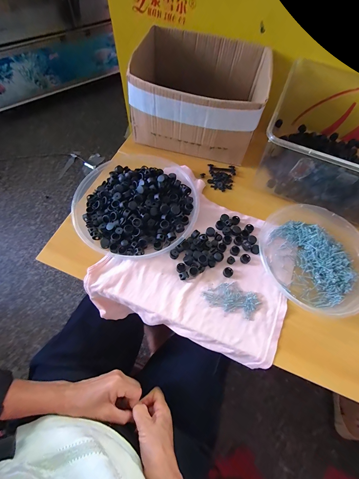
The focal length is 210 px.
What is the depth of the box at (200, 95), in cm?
49.2
